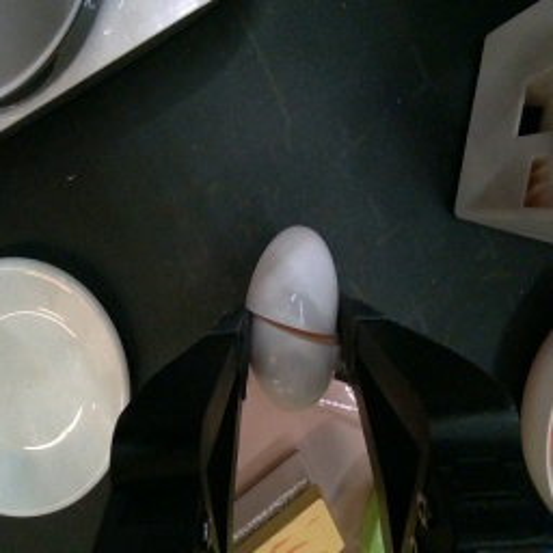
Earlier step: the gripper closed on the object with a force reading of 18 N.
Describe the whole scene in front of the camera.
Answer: A black two-fingered gripper is holding a white, egg-shaped object with a slanted seam over a dark surface. A round white dish is on the left, and a pale block-like object with square openings is at the upper right. Parts of other items show at the edges, including a metallic-looking item at the upper left and something yellow at the bottom.
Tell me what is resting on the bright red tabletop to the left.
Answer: The surface is dark rather than bright red, and a round white dish is on its left side.
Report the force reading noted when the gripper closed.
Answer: 18 N
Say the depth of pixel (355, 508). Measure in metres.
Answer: 0.195 m
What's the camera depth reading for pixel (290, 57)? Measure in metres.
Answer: 0.170 m
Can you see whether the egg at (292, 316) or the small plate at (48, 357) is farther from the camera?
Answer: the small plate
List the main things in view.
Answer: Gripper, egg-shaped object, round white dish, pale object with square openings
